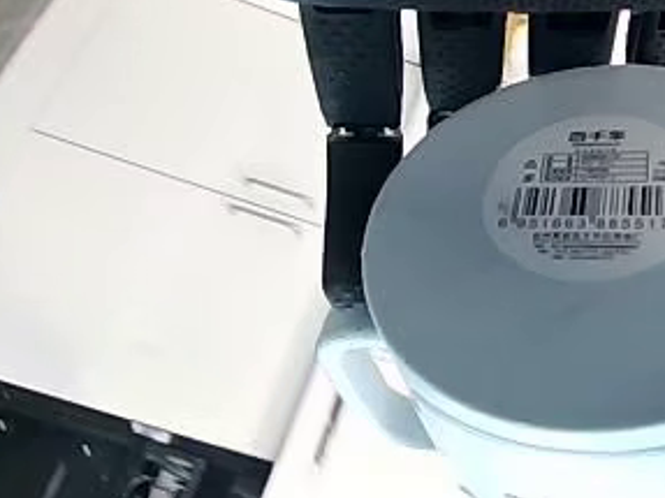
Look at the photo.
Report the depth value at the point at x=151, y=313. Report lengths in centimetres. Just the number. 127.1
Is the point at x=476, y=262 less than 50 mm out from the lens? No
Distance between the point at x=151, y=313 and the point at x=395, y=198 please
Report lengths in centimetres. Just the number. 121.3
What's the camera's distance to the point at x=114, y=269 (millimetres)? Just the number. 1292
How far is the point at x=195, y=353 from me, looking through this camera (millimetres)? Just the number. 1253
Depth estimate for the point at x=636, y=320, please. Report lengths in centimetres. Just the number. 7.3
